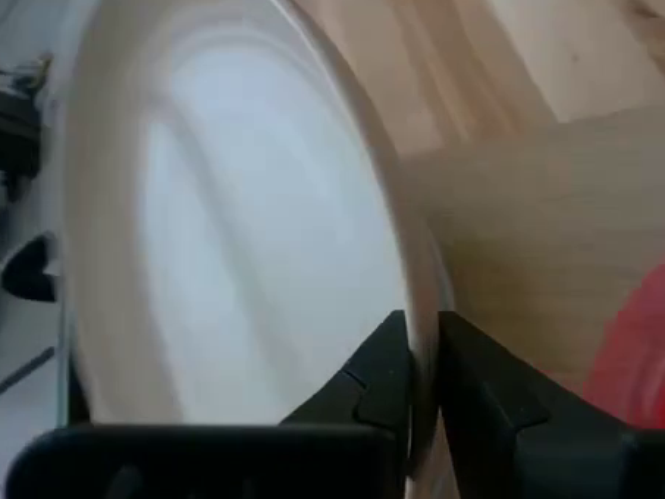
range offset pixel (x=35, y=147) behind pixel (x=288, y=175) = 120.3 in
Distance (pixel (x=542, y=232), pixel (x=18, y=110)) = 152.5 in
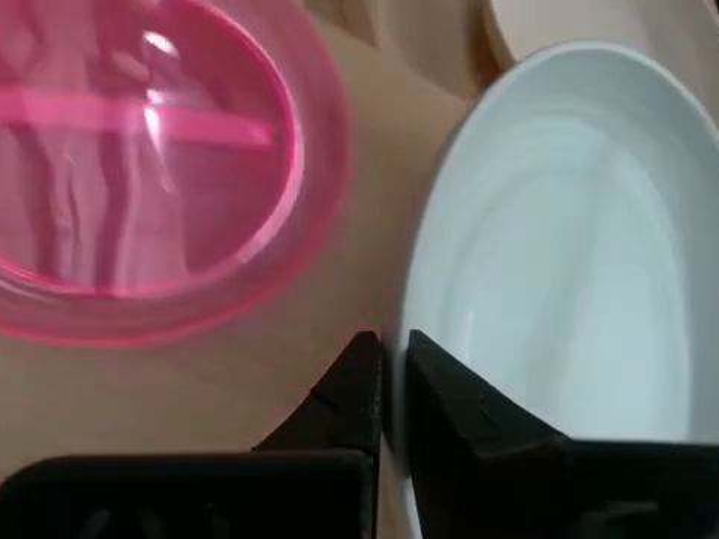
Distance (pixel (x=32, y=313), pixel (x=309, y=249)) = 3.5 in
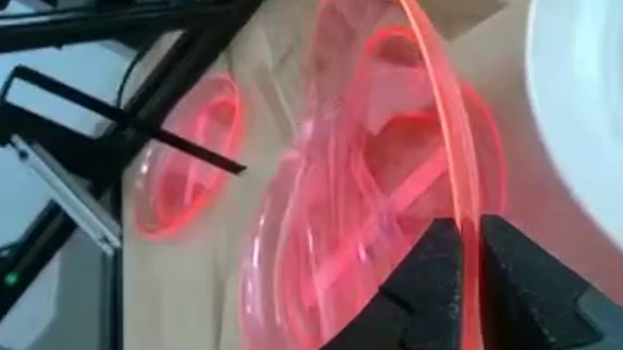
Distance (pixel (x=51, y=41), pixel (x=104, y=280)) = 9.2 in
